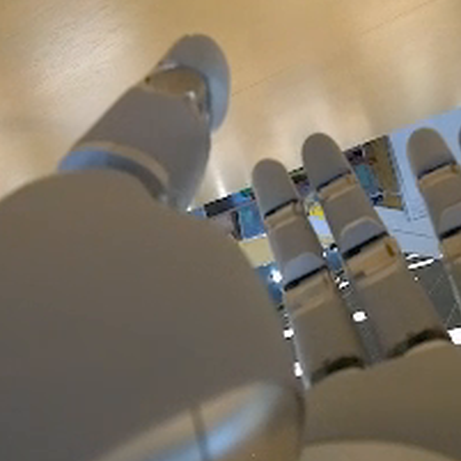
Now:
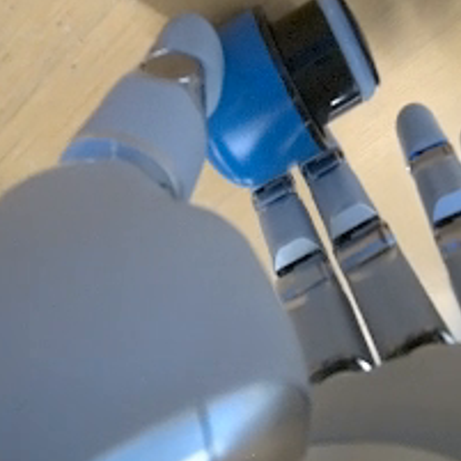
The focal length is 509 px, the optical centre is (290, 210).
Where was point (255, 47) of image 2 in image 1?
out of view
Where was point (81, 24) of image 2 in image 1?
out of view
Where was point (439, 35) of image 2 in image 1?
out of view
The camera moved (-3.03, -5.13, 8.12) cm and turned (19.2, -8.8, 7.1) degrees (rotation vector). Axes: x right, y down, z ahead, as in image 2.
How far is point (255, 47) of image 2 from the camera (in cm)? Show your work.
Match in image 1: out of view, so can't triangulate
Depth by eye ≈ 12.4 cm
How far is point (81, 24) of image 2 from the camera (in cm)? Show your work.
Match in image 1: out of view, so can't triangulate
Depth by eye ≈ 13.6 cm
